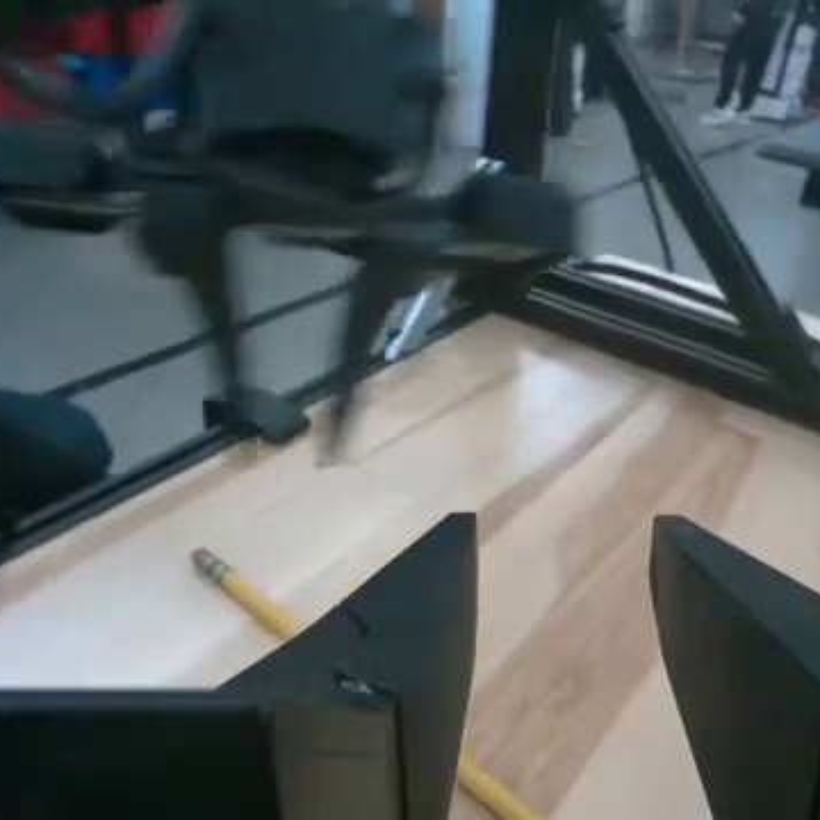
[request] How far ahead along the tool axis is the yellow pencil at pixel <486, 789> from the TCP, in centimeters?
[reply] 8.2 centimeters.
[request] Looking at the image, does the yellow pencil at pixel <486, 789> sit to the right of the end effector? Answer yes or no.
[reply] No.
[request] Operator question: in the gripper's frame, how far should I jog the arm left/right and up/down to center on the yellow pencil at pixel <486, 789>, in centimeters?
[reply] Left 1.4 centimeters, then down 13.8 centimeters.
